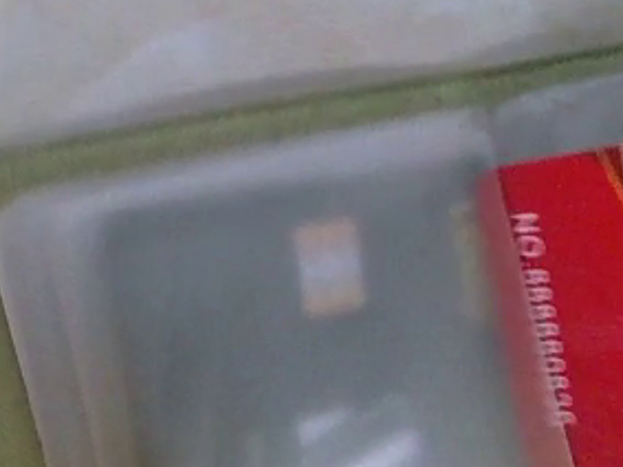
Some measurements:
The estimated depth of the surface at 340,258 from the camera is 102 millimetres.
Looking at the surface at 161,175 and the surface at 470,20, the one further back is the surface at 470,20.
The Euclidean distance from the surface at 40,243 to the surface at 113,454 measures 24 millimetres.
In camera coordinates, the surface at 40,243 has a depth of 91 millimetres.
